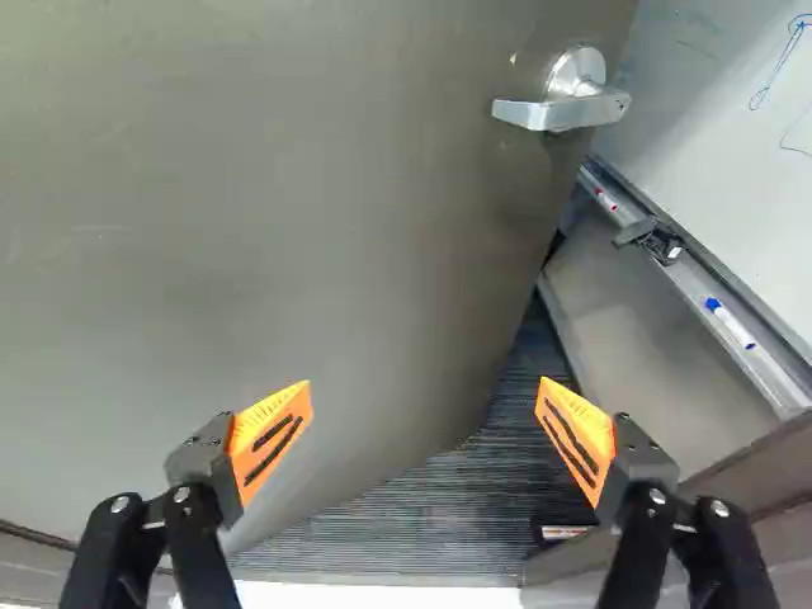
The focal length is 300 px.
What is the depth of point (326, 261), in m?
0.35
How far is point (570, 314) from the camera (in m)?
1.38
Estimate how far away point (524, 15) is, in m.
0.28
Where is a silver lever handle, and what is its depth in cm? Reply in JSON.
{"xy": [581, 100], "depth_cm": 29.6}
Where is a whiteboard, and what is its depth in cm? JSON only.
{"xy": [712, 140], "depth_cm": 61.1}
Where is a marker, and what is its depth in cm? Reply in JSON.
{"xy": [740, 333], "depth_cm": 52.9}
